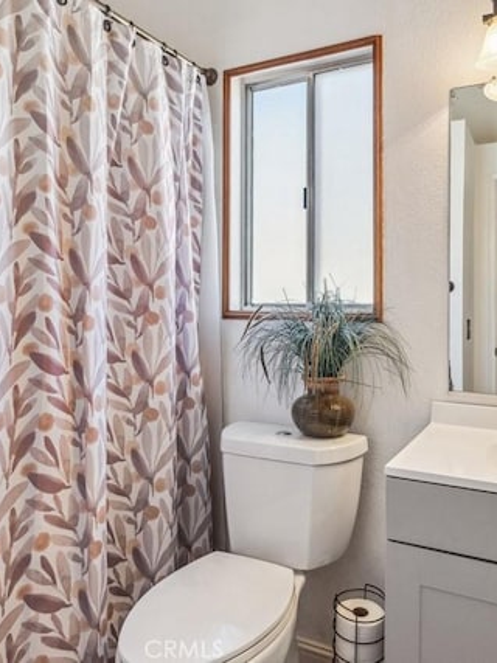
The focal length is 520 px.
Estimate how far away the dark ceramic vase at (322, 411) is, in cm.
157.4
